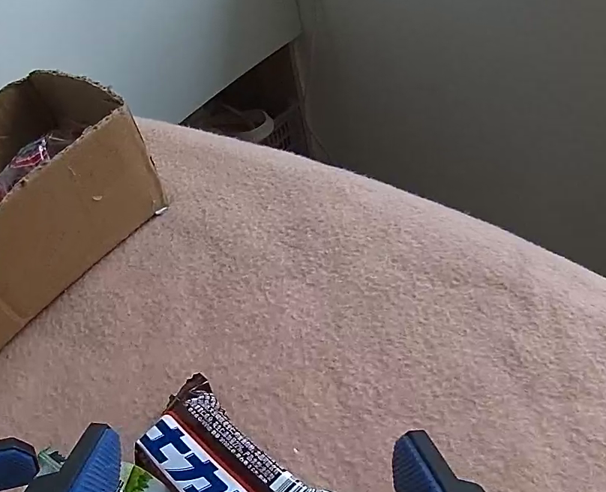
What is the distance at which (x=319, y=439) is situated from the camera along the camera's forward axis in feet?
0.476

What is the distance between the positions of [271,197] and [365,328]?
87 mm

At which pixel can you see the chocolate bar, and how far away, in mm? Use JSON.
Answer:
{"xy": [245, 490], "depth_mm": 119}

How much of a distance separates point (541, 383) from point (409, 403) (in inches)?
1.99

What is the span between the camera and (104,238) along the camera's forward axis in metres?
0.212

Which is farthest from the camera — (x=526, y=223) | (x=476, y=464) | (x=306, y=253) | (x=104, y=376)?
(x=526, y=223)

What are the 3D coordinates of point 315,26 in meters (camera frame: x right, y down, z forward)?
(0.027, -0.346, 0.669)

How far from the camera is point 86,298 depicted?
20.1cm

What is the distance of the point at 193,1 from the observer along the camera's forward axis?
0.500m

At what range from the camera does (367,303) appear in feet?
0.586

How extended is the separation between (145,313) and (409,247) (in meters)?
0.117

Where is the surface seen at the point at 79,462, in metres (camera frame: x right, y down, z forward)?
(-0.049, 0.046, 0.084)

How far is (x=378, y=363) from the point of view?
0.161m

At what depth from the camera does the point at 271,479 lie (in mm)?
121

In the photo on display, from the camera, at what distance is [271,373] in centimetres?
16.4

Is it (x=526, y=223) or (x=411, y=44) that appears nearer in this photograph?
(x=411, y=44)

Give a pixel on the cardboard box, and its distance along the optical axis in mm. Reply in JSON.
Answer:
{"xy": [39, 283], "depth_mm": 191}

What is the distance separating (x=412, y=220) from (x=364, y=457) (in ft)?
0.355

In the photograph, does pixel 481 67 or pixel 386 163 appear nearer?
pixel 481 67
